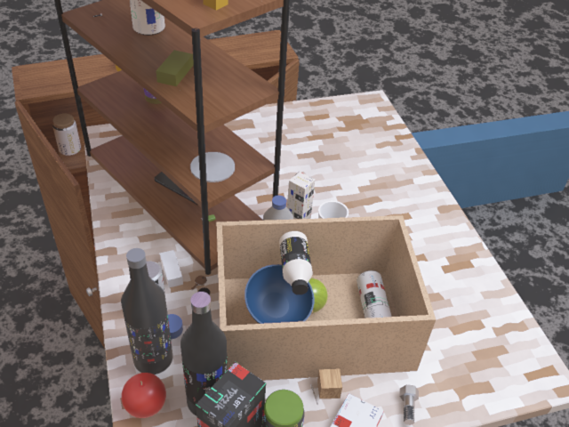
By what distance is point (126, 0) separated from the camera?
56.99 inches

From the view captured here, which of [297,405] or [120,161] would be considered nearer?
[297,405]

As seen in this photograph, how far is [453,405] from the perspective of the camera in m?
1.214

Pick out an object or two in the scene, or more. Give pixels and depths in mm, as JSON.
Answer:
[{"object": "cube", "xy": [329, 383], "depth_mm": 1189}, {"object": "coaster", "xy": [215, 166], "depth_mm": 1344}, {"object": "box", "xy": [300, 196], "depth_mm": 1384}, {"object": "bowl", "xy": [276, 298], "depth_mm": 1300}]

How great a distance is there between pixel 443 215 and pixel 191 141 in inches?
24.96

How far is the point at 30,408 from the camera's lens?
2164 millimetres

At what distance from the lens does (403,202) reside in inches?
63.08

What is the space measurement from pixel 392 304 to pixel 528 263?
158.9 centimetres

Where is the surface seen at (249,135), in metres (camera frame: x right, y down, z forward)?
(-0.096, -0.212, 1.760)

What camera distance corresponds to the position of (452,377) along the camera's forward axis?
1256 millimetres

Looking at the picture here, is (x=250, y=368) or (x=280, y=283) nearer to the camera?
(x=250, y=368)

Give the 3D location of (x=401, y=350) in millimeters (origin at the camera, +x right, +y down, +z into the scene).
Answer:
(218, 256, 1205)

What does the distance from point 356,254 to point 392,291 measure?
0.109 m

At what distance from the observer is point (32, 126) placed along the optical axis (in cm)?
180.5

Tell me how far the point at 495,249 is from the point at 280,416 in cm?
199.8

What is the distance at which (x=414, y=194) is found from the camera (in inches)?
63.98

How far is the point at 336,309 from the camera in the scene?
1356 mm

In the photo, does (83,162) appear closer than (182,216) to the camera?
No
